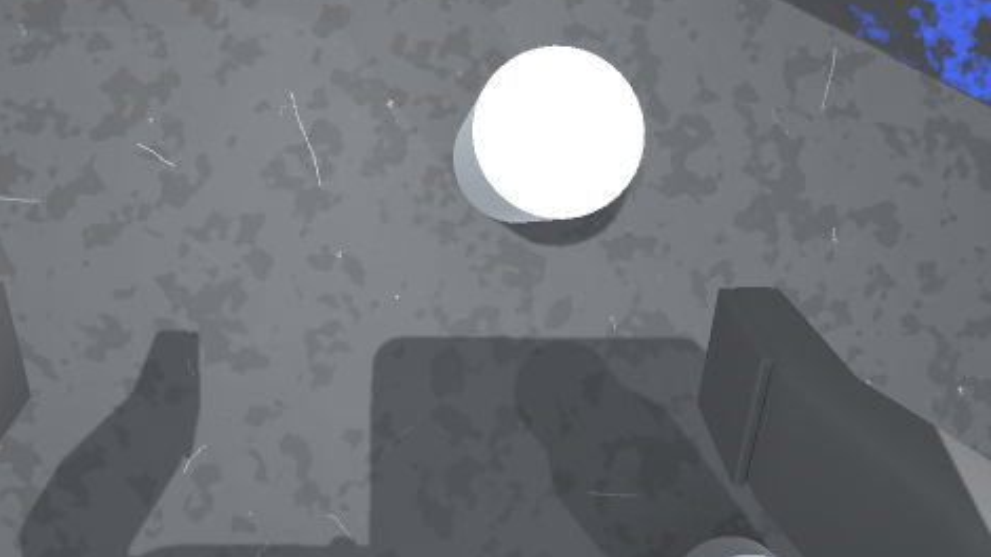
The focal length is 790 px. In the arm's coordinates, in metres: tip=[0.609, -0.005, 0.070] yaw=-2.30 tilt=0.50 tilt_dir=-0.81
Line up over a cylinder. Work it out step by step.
Cylinder: at (549, 138)
Going straight down, the gripper lands at: (384, 280)
Gap right in the image ≈ 0.041 m
Gap up in the image ≈ 0.040 m
Image right, in the arm's axes = (cos(yaw), sin(yaw)) = (cos(-2.30), sin(-2.30)) = (-0.666, -0.746)
Image up, in the arm's axes = (-sin(yaw), cos(yaw)) = (0.746, -0.666)
Move = gap right * image right + gap up * image up = 0.041 * (-0.666, -0.746) + 0.040 * (0.746, -0.666) = (0.003, -0.057) m
Goal = tip + move = (0.609, -0.005) + (0.003, -0.057) = (0.612, -0.062) m
Length of the move = sqrt(0.003^2 + (-0.057)^2) = 0.057 m
Lined up already (within 0.02 m)? 0.057 >= 0.02, so no
